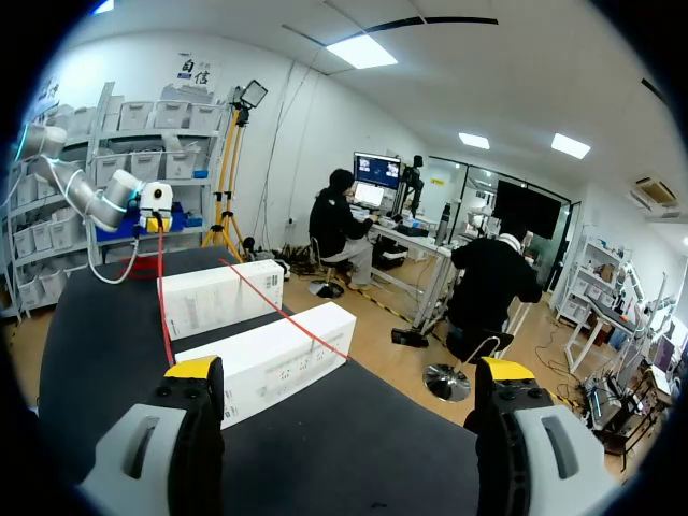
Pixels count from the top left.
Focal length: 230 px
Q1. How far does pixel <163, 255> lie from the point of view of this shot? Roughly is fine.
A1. around 0.6 m

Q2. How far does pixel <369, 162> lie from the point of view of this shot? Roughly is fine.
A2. around 2.4 m

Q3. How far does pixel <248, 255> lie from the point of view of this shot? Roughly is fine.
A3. around 2.1 m

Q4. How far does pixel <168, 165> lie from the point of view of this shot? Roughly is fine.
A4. around 1.2 m

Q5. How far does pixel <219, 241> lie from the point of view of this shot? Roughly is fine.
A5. around 1.8 m

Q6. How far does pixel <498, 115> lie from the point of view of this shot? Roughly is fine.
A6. around 2.1 m

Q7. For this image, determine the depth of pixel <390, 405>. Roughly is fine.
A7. around 0.3 m

